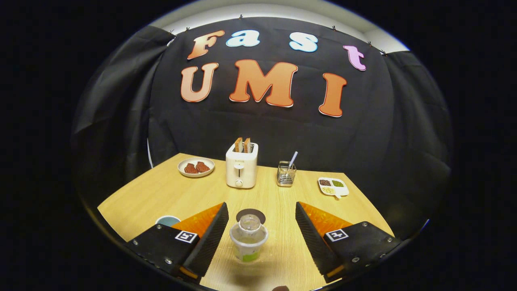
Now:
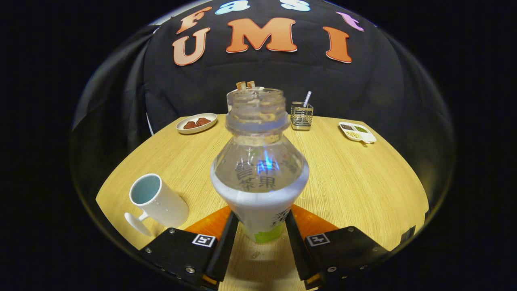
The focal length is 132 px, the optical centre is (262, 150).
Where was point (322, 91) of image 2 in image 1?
[310, 147]
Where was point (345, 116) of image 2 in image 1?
[328, 168]
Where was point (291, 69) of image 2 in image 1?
[284, 126]
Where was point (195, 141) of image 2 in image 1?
[195, 186]
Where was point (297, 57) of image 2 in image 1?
[292, 112]
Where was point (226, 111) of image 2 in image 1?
[222, 156]
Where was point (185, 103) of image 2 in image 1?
[185, 140]
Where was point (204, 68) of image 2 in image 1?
[208, 112]
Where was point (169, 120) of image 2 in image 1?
[168, 151]
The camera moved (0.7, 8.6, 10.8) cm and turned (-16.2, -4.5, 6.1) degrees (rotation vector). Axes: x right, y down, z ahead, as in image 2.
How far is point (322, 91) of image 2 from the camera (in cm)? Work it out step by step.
In image 1: (310, 147)
Lens distortion: too large to triangulate
Estimated depth ~ 53.8 cm
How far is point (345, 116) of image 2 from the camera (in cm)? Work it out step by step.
In image 1: (328, 168)
Lens distortion: too large to triangulate
Estimated depth ~ 59.2 cm
